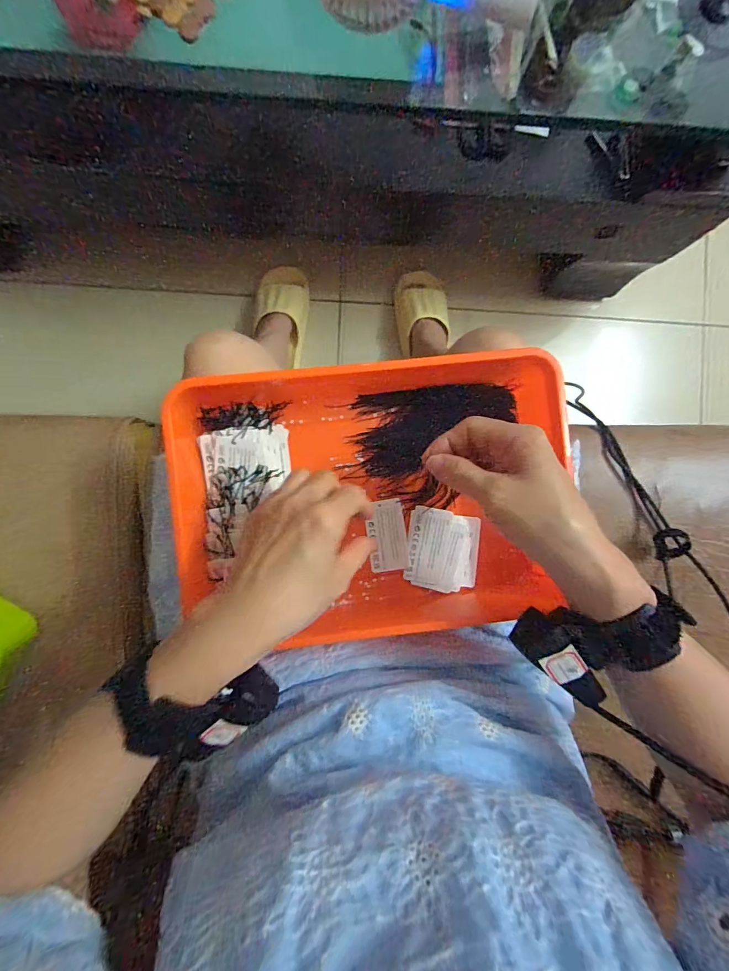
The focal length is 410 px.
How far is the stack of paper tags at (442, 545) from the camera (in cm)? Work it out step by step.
Edges: (440, 509), (441, 593)
Physical size ≈ 7.7 cm
Apparent size = √((441 - 440)² + (593 - 509)²) = 84 px
Distance = focal length · physical size / apparent size = 410 · 7.7 / 84 = 37.6 cm
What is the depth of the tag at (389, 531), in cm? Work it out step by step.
Edges: (382, 500), (391, 572)
Physical size ≈ 6.7 cm
Apparent size = √((391 - 382)² + (572 - 500)²) = 73 px
Distance = focal length · physical size / apparent size = 410 · 6.7 / 73 = 37.6 cm
